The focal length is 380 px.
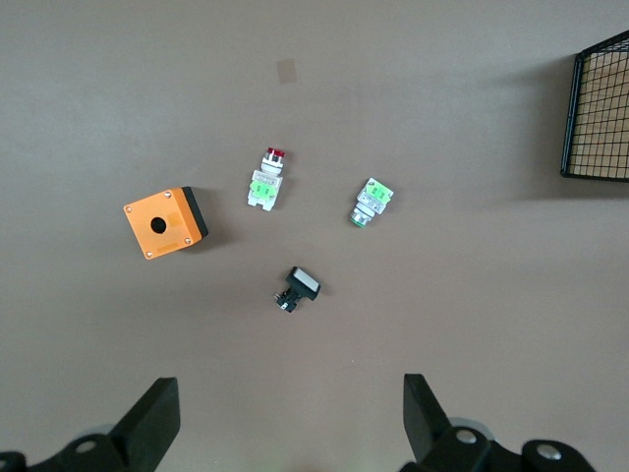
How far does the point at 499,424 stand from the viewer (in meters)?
0.61

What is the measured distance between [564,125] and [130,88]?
1.935 ft

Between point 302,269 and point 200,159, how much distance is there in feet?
0.70

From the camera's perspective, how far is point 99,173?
0.55m

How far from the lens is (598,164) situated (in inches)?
19.80

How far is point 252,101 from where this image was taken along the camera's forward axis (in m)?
0.52

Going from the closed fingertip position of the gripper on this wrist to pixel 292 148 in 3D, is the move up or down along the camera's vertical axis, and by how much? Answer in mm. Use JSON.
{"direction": "up", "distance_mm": 189}

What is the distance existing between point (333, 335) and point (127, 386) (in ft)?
1.16

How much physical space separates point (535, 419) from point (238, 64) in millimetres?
695

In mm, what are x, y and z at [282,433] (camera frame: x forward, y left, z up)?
(629, 58, -320)

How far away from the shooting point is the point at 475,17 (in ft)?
1.57

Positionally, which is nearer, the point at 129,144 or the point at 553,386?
the point at 129,144

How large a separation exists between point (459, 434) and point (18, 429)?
825 mm

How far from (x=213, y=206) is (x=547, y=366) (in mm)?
560

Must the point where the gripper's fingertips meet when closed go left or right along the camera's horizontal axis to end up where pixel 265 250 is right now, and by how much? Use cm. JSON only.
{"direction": "left", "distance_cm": 6.6}

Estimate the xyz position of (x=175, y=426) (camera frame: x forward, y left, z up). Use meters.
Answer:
(0.145, 0.055, -0.071)

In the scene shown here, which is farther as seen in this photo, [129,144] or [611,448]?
[611,448]

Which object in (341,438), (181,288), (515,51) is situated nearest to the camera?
(515,51)

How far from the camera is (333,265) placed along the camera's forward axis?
0.56m

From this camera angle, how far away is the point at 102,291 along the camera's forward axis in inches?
23.17

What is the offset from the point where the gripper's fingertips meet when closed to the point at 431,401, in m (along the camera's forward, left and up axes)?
(-0.037, -0.049, 0.008)

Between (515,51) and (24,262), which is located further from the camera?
(24,262)

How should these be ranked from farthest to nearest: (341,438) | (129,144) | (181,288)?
1. (341,438)
2. (181,288)
3. (129,144)

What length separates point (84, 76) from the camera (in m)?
0.52

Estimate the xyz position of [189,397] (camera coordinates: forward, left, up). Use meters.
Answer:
(0.623, 0.211, -0.259)

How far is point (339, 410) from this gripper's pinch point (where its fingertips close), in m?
0.50

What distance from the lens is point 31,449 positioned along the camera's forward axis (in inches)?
26.05
